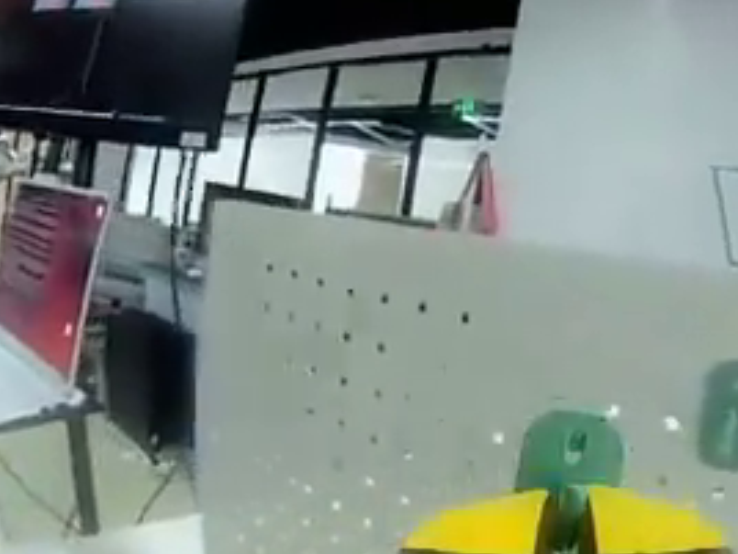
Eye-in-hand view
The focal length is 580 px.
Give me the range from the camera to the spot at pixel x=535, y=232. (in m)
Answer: Somewhere near 2.752 m.
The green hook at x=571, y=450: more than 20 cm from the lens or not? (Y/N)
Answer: N.
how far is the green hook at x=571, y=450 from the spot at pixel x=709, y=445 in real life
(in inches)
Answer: About 4.3 in, straight-line.
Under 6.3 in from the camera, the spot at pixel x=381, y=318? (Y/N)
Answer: N.
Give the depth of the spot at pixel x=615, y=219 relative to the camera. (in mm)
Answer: About 2524 mm from the camera.
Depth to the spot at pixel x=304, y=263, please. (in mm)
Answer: 352 mm, roughly.
